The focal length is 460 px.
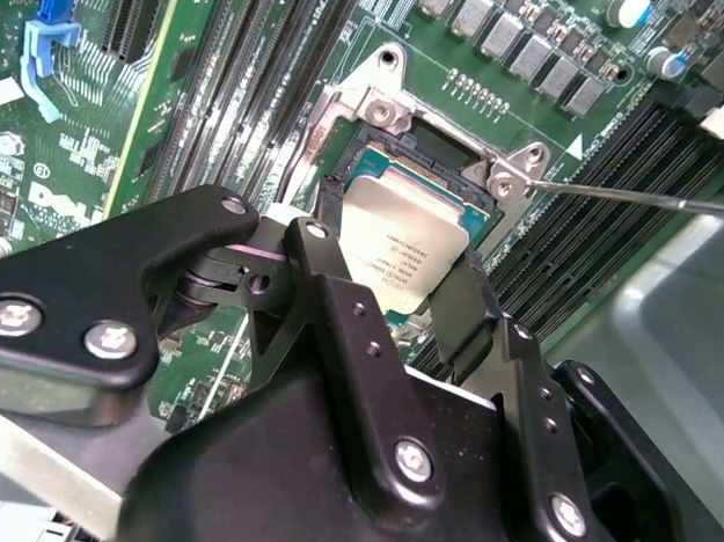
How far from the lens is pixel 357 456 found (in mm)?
63

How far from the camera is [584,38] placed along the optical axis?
12.8cm

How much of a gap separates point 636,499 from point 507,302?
0.093 m

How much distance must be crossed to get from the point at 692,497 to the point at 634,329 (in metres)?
0.087

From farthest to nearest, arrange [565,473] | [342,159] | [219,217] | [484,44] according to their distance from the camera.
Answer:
[342,159]
[484,44]
[219,217]
[565,473]

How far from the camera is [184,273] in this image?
100 mm

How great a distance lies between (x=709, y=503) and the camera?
12.2cm

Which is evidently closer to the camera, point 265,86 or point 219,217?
point 219,217

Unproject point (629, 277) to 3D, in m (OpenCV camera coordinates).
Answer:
(0.102, 0.002, 0.174)

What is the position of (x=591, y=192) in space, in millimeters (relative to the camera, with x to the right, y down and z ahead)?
(63, -22, 126)

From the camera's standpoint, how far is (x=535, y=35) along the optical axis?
0.411 feet

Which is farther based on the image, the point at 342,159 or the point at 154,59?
the point at 342,159

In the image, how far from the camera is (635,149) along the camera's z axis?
0.478ft

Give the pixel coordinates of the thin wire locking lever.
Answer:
[640,196]

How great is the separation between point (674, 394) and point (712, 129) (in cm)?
8.0

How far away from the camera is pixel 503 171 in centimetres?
14.6

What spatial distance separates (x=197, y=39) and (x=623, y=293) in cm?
17.0

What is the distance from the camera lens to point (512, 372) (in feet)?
0.332
